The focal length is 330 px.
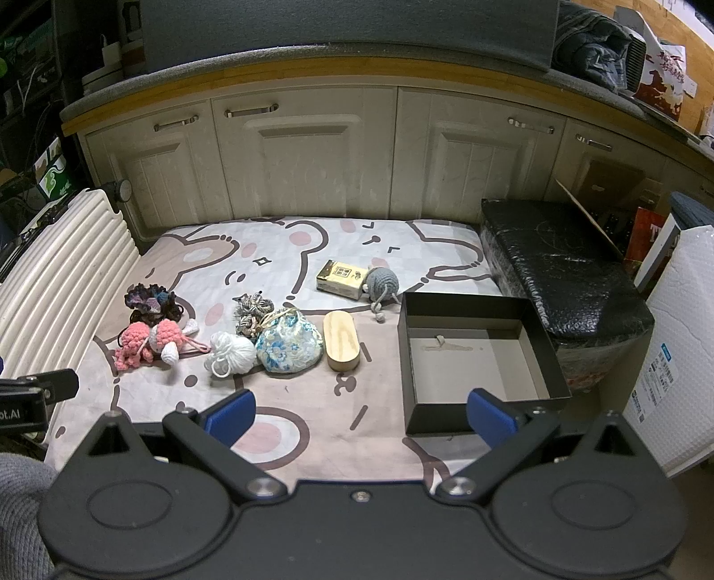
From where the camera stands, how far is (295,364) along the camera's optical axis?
1.270 feet

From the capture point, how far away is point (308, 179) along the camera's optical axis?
59.5 cm

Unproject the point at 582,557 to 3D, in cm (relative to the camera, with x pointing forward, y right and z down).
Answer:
(3.1, 3.3, 3.7)

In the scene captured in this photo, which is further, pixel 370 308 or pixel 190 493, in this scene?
pixel 370 308

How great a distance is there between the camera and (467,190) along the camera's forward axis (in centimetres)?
58.4

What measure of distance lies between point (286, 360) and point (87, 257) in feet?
1.365

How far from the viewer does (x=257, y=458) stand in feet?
1.044

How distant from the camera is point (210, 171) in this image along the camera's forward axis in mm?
567

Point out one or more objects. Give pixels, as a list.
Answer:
- black box [531,315]

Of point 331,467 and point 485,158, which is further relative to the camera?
point 485,158

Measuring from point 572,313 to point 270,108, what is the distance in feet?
1.903

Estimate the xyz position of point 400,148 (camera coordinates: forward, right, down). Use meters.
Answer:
(0.535, 0.065, -0.293)

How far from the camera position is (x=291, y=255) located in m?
0.561

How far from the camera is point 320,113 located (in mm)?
498

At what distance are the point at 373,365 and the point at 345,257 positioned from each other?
0.220 meters

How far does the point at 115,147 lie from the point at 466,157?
711mm

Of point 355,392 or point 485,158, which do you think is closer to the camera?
point 355,392

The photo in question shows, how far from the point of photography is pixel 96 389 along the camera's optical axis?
34.3cm
